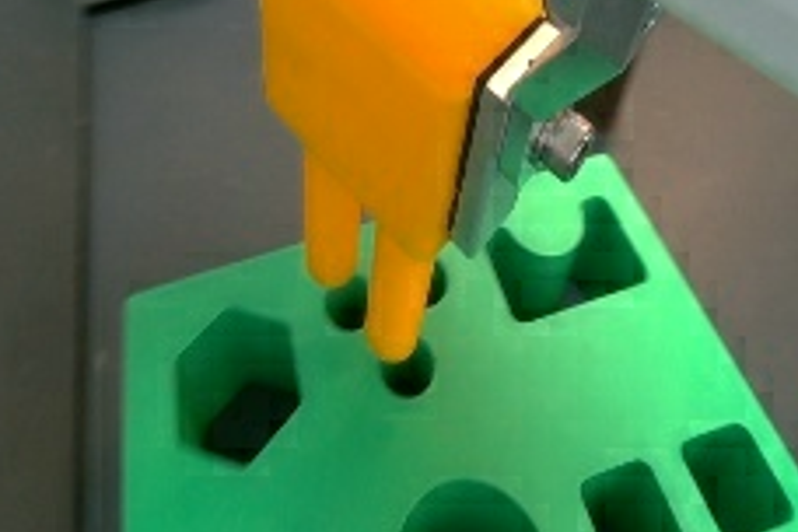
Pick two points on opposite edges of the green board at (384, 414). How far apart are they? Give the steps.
Actual size ~ 23.6 cm
Edges: (127, 414), (761, 414)
Apparent size = 761 - 127 = 634 px
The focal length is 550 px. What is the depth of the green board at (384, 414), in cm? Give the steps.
Distance from the camera = focal length * actual size / apparent size = 550 * 23.6 / 634 = 20.5 cm
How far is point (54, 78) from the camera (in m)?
0.36
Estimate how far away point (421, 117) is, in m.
0.12
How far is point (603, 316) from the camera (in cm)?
22.0
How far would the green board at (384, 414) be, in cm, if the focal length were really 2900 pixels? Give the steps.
Distance from the camera = focal length * actual size / apparent size = 2900 * 23.6 / 634 = 107.9 cm
